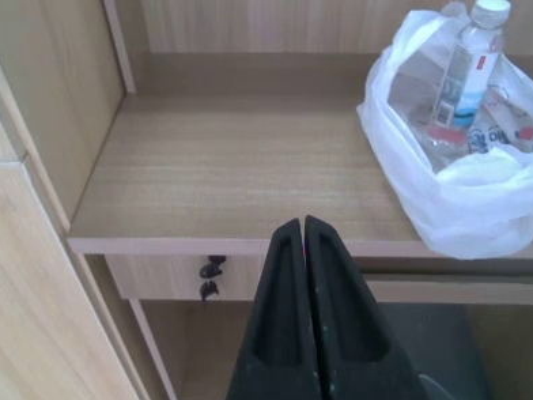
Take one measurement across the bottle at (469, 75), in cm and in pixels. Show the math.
Actual size: about 4.7 cm
Opposite edges: (447, 68), (487, 82)
Size in the image = sqrt((487 - 447)^2 + (82 - 68)^2) = 42 px
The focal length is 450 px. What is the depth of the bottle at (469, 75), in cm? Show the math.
Depth = focal length * actual size / size in the image = 450 * 4.7 / 42 = 50.4 cm
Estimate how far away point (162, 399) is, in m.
0.845
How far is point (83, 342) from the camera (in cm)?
62.8
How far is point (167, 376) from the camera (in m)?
0.776
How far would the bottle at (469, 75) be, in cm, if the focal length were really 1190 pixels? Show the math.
Depth = focal length * actual size / size in the image = 1190 * 4.7 / 42 = 133.2 cm
